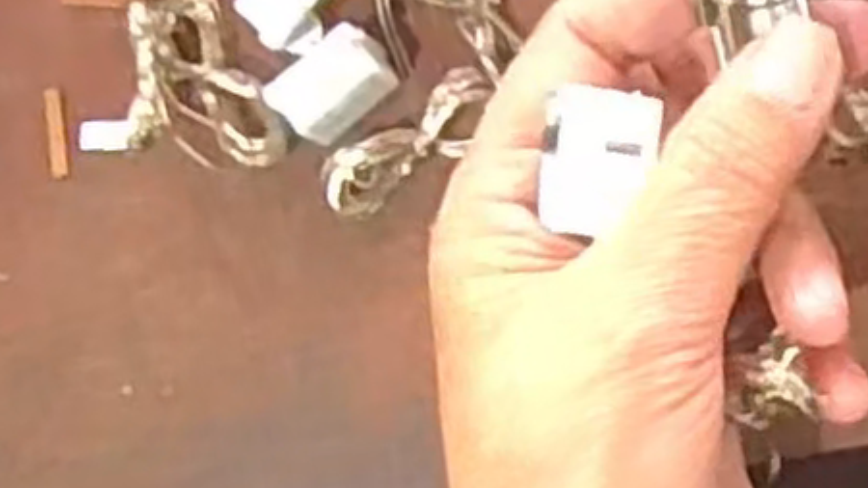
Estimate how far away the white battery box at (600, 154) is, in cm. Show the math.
Edge pixels: (590, 85), (590, 243)
Real span ≈ 2.9 cm
Apparent span = 243 - 85 = 158 px
Focal length ≈ 1380 px
Distance from the camera = focal length × real span / apparent span = 1380 × 2.9 / 158 = 25.3 cm
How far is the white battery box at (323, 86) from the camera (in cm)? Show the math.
Edge pixels: (286, 126), (379, 44)
Real span ≈ 2.9 cm
Apparent span = √((379 - 286)² + (126 - 44)²) = 124 px
Distance from the camera = focal length × real span / apparent span = 1380 × 2.9 / 124 = 32.3 cm
